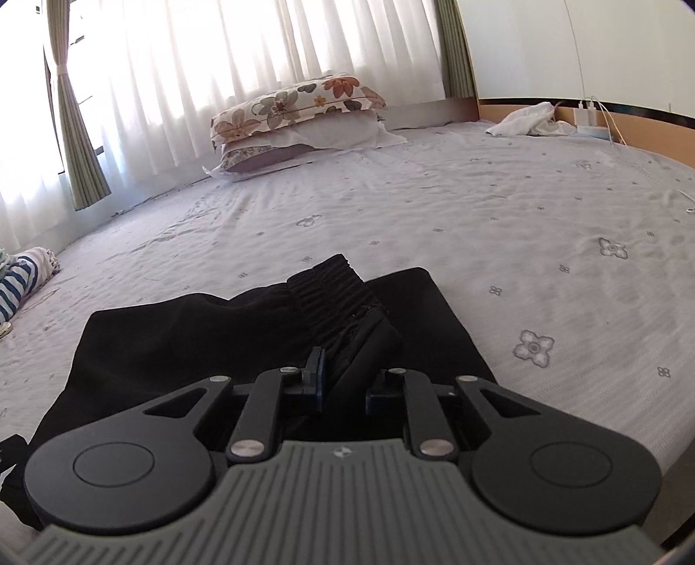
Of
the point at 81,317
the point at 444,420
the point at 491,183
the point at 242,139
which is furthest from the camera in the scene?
the point at 242,139

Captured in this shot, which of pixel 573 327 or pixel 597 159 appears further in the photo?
pixel 597 159

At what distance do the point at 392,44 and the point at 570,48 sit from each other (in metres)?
1.019

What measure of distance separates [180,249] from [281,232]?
22.5 centimetres

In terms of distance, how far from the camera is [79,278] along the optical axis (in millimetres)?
617

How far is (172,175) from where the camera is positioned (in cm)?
158.8

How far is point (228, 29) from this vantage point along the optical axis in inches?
49.64

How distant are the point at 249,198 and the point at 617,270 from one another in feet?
2.769

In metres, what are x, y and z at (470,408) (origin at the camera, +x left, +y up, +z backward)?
(-0.032, -0.033, -0.072)

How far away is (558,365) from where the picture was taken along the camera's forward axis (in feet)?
0.564

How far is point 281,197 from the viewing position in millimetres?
762

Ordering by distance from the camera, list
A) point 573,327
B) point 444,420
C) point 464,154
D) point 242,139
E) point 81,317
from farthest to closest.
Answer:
1. point 242,139
2. point 464,154
3. point 81,317
4. point 573,327
5. point 444,420

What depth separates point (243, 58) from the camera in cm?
135.6

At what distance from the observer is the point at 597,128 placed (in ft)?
2.271

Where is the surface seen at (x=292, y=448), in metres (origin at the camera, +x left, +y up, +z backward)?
(0.010, -0.033, -0.056)

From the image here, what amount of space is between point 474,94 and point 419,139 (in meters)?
0.660

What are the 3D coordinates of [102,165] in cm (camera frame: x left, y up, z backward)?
(141.8, 64.8, -143.1)

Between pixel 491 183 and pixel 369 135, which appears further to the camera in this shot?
pixel 369 135

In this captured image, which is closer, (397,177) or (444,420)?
(444,420)

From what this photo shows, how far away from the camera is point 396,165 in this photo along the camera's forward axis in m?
0.803

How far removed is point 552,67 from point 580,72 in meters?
0.153

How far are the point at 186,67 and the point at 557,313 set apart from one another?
188.2 centimetres

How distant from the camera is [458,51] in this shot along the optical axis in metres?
1.397
